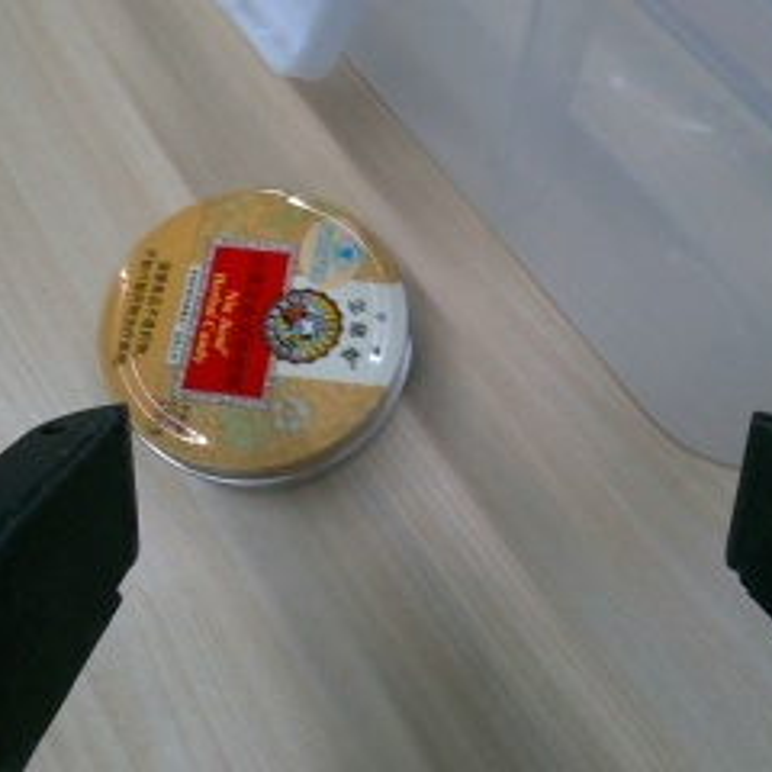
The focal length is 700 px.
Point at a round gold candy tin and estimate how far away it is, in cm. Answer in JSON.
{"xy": [255, 339], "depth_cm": 15.4}
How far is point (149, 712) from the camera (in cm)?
15.0
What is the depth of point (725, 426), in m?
0.167
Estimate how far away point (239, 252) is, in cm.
16.2
